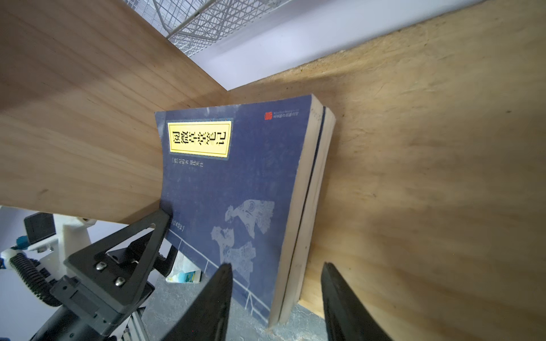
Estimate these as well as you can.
Q: Is the navy book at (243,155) on the left or right of the gripper as seen in the photo?
A) left B) right
A: A
Q: Which horizontal and vertical shift centers the end effector on the narrow yellow label?
A) 65 millimeters left / 27 millimeters down B) 65 millimeters right / 27 millimeters up C) 65 millimeters right / 27 millimeters down D) 65 millimeters left / 27 millimeters up
A: D
Q: Depth to the narrow yellow label, please.
A) 621 millimeters B) 334 millimeters C) 96 millimeters D) 179 millimeters
A: D
